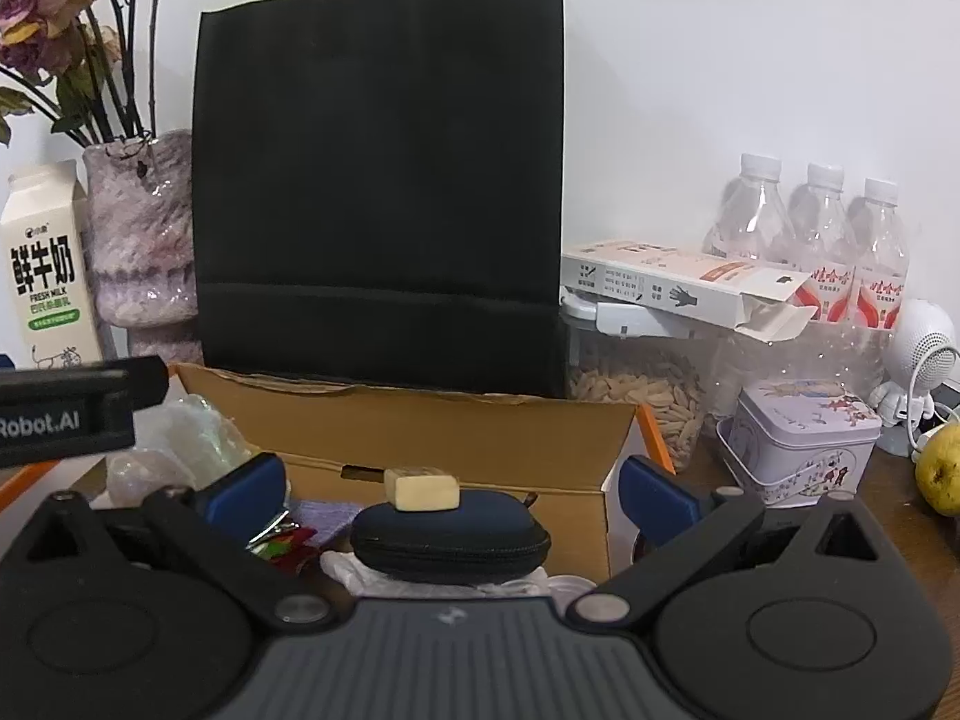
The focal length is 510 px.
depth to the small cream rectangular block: 16.7 cm
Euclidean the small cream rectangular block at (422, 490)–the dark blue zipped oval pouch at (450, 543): 2.1 cm
